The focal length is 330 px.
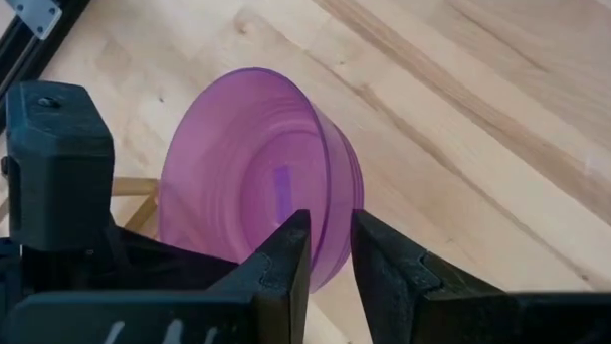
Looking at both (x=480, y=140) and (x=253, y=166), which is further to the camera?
(x=480, y=140)

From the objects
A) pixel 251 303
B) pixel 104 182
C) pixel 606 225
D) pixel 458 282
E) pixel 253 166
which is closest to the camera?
pixel 251 303

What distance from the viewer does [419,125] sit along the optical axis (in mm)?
313

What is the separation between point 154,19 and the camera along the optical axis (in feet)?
1.334

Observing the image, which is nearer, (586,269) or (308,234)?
(308,234)

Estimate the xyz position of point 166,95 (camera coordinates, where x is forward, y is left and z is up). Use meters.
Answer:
(0.395, 0.170, 0.094)

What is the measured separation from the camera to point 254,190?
193 millimetres

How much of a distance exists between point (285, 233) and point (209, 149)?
118mm

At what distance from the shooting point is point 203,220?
0.633ft

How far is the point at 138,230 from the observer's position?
385 millimetres

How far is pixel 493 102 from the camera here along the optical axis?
0.974 feet

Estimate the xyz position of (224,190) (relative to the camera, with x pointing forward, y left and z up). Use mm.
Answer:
(195, 49, -11)

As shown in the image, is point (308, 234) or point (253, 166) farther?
point (253, 166)

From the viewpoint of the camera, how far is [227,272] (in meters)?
0.168

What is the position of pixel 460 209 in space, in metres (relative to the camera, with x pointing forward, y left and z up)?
(0.298, -0.143, -0.035)

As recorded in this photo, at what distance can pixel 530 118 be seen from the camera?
28.8 cm

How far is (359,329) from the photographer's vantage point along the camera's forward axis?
313mm

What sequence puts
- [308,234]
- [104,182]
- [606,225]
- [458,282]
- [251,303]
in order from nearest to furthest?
1. [251,303]
2. [458,282]
3. [308,234]
4. [104,182]
5. [606,225]

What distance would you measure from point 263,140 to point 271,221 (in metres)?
0.047

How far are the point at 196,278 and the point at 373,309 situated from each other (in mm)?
100

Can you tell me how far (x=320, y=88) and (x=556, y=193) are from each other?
0.777ft

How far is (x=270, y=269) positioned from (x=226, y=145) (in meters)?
0.132

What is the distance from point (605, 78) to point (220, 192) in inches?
12.99
